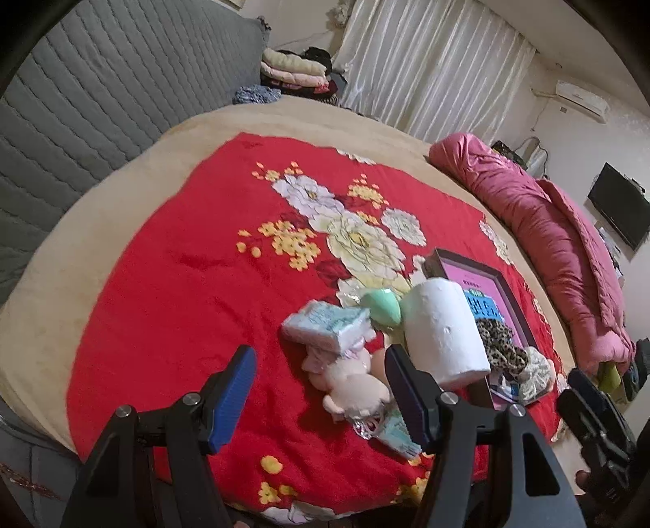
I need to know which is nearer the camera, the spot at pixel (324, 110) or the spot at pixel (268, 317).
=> The spot at pixel (268, 317).
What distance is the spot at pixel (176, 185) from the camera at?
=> I'd say 15 in.
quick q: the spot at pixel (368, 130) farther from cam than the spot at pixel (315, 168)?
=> Yes
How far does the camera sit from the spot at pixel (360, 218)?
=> It's 19 in away.
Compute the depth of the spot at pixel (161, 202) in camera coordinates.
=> 13 in.
